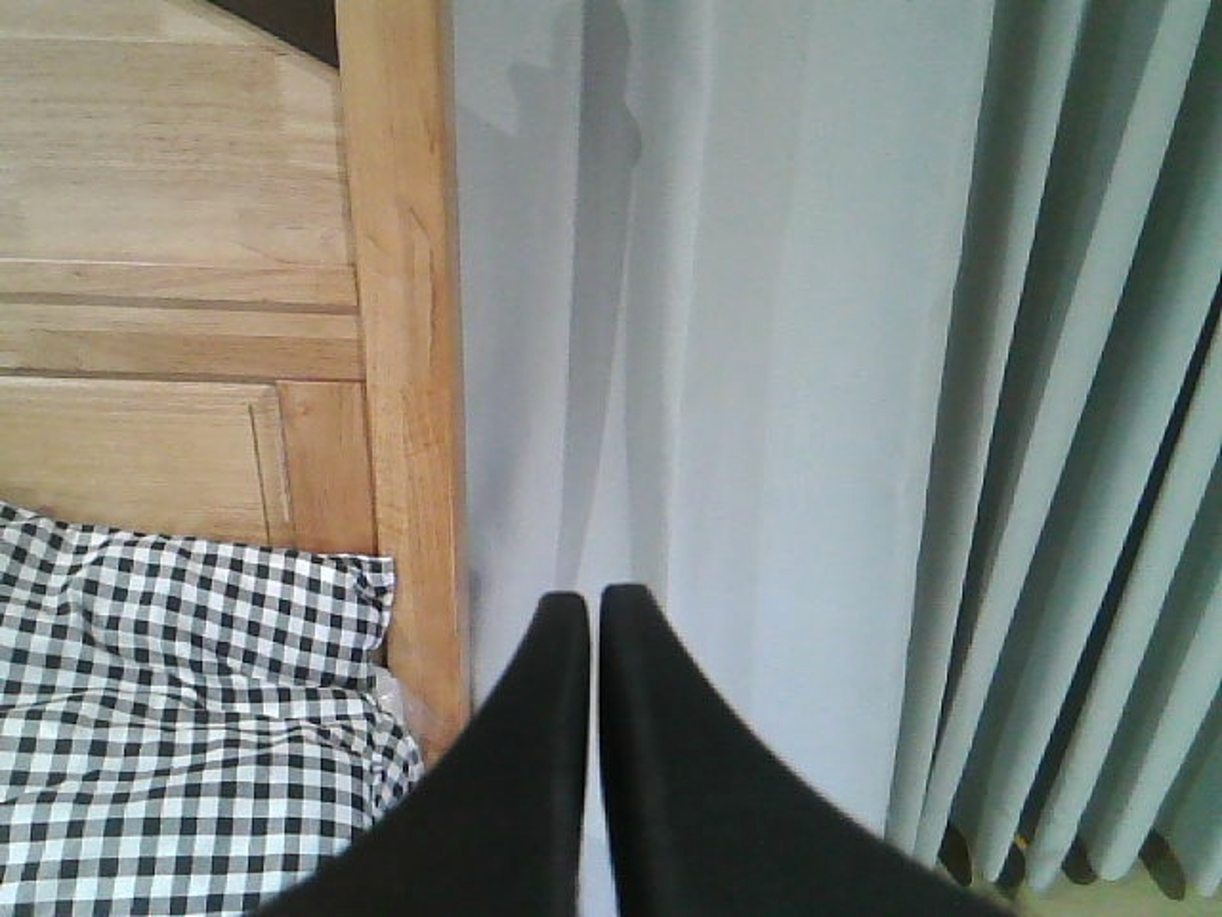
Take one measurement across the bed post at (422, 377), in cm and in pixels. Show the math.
Real span ≈ 6.7 cm
Edges: (367, 381), (461, 375)
Apparent span = √((461 - 367)² + (381 - 375)²) = 94 px
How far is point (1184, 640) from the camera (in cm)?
104.4
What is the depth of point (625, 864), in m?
0.09
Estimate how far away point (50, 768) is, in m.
0.58
